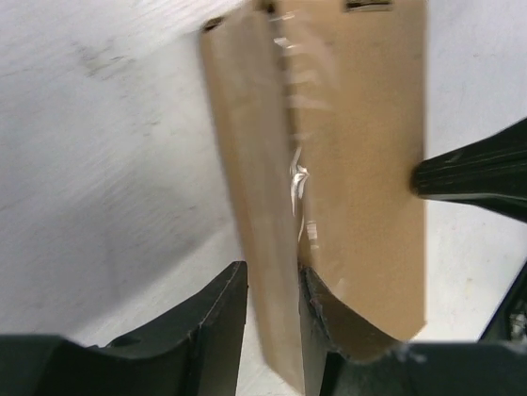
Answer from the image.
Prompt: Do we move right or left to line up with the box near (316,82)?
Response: Should be right.

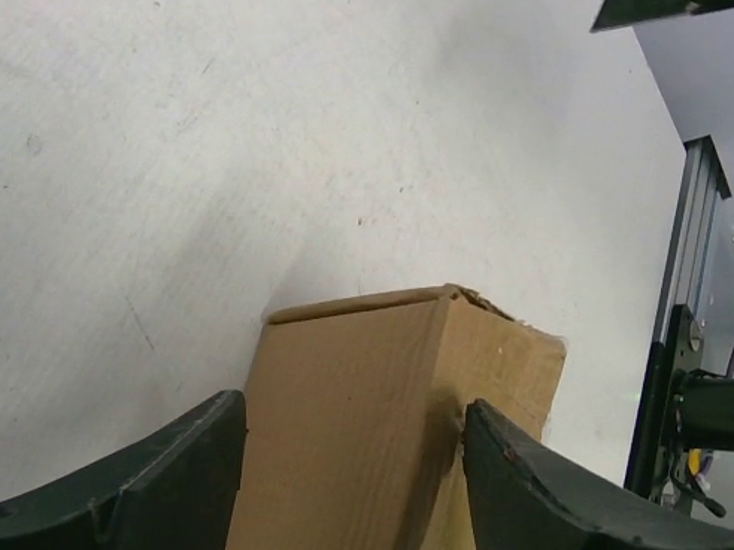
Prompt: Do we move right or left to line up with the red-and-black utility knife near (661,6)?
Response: Should be right.

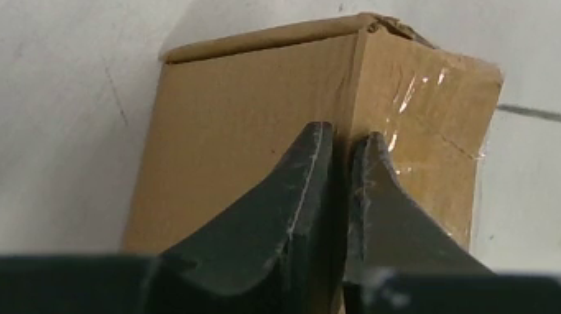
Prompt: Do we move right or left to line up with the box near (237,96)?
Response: Should be left.

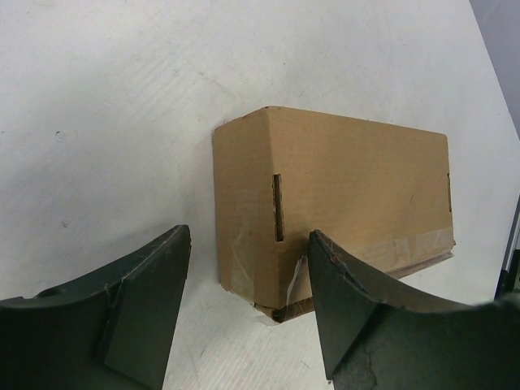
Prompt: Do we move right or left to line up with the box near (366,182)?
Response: Should be right.

